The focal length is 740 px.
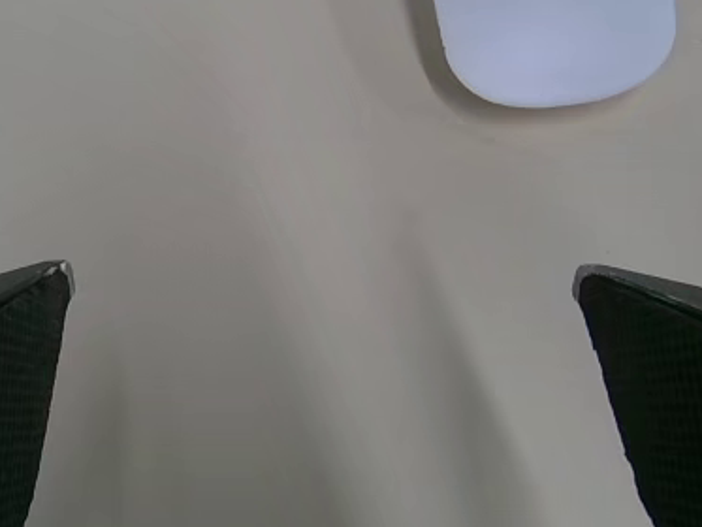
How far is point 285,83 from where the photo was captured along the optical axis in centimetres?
19.6

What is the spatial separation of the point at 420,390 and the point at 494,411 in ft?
0.050

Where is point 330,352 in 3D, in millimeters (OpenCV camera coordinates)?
(-5, 20, 167)

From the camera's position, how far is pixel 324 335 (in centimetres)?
16.9

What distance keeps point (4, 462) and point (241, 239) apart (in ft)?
0.362

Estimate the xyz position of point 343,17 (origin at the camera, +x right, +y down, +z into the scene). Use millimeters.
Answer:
(-2, -68, 203)

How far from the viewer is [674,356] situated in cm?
8.4

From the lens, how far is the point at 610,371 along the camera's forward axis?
0.099 m

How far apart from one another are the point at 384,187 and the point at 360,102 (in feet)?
0.084

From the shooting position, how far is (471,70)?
7.10 inches

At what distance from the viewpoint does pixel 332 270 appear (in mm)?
175

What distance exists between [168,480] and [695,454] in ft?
0.355

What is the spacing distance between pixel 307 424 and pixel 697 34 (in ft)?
0.460

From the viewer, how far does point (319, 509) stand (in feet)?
0.506

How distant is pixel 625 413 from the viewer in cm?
9.5

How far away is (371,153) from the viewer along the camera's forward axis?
0.612ft

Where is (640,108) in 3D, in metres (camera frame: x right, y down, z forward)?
(0.070, -0.038, 0.189)
